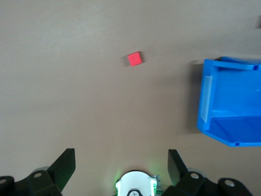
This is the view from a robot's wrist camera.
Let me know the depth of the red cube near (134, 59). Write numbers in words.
four hundred ninety-one millimetres
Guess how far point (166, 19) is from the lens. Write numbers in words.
four hundred seventy-one millimetres
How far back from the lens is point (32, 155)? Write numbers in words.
six hundred eighty-nine millimetres
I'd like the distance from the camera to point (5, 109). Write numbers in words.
six hundred eight millimetres
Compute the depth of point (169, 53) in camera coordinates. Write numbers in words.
five hundred eight millimetres
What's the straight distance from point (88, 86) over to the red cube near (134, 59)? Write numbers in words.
one hundred ninety-five millimetres
